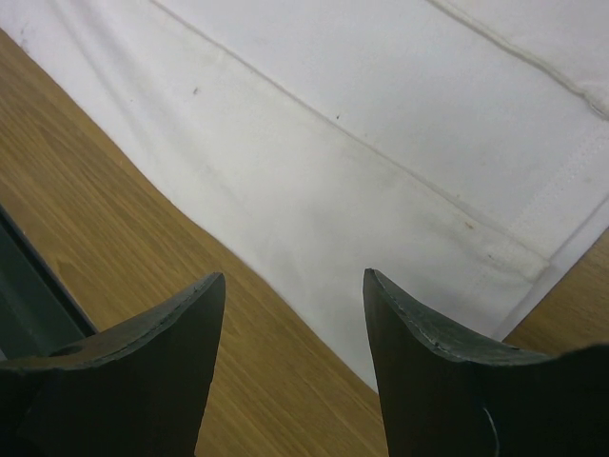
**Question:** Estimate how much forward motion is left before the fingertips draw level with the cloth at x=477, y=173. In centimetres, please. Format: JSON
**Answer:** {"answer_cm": 5.0}

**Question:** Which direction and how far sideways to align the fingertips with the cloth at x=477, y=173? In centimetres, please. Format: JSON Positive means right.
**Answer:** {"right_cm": 8.4}

